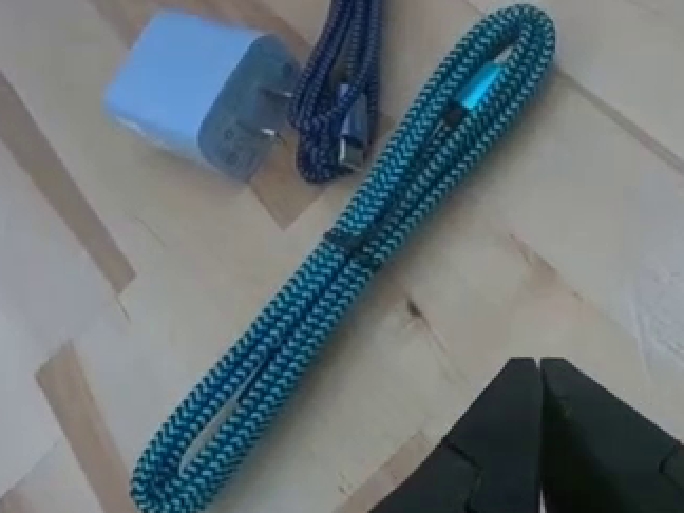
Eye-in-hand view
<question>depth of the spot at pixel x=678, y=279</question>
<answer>5.9 in.</answer>
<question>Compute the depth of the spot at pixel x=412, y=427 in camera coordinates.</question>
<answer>6.6 in.</answer>
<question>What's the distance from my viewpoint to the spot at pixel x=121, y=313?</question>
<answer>8.6 in.</answer>
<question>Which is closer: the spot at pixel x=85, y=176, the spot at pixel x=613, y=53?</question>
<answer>The spot at pixel x=613, y=53.</answer>
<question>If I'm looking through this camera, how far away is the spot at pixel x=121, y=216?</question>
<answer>9.2 in.</answer>
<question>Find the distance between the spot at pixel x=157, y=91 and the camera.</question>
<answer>8.5 in.</answer>
